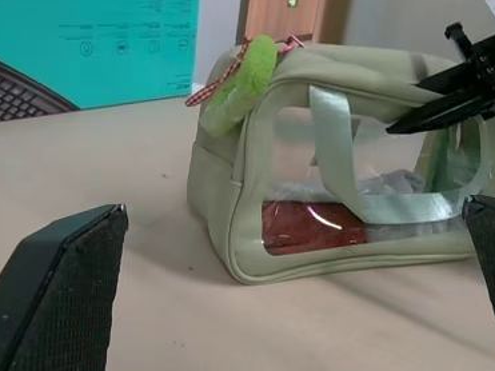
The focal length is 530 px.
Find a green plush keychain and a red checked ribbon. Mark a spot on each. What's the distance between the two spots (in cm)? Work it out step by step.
Green plush keychain: at (240, 92), depth ≈ 32.6 cm
Red checked ribbon: at (291, 43), depth ≈ 35.8 cm
Difference across the image ≈ 5.2 cm
Depth difference = 35.8 - 32.6 = 3.2 cm
Total distance = √(difference across the image² + depth difference²) = √(5.2² + 3.2²) = 6.1 cm
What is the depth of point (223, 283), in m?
0.374
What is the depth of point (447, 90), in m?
0.375
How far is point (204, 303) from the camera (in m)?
0.350
